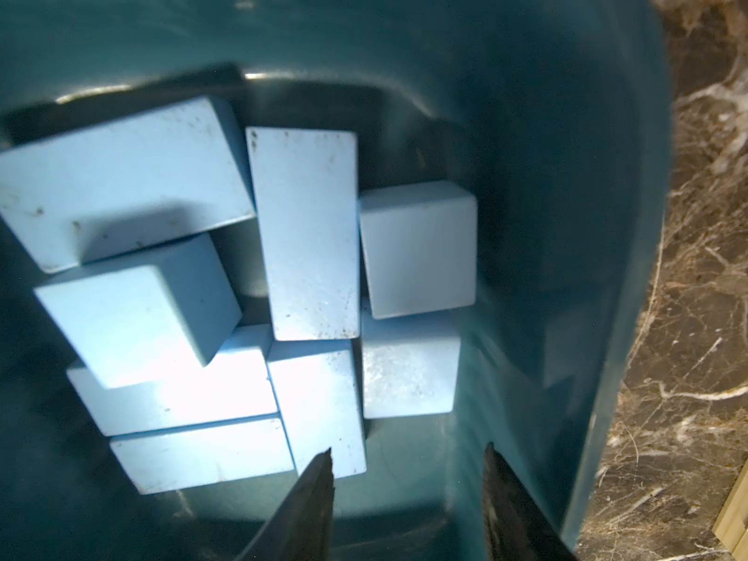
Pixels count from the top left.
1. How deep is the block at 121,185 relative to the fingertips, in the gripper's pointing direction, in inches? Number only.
0.8
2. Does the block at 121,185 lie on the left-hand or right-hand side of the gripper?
left
